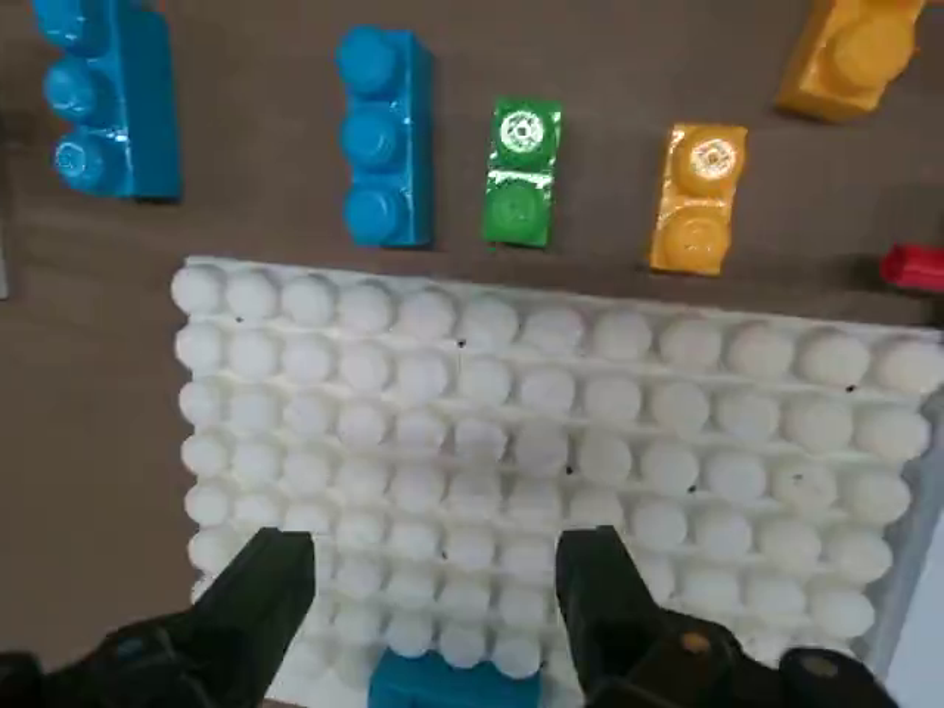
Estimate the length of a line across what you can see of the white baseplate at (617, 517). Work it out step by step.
True size ~ 37.2 cm
Edges: (191, 475), (889, 544)
Size in pixels = sqrt((889 - 191)**2 + (544 - 475)**2) = 701 px
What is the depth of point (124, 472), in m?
0.38
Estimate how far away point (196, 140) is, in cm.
31.8
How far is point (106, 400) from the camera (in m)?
0.37
